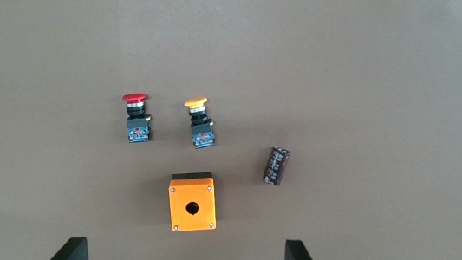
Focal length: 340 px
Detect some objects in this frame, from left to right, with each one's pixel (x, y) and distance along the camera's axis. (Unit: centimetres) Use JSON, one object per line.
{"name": "yellow push button switch", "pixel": [191, 195], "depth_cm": 53.6}
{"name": "black cylindrical capacitor", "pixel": [276, 163], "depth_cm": 57.1}

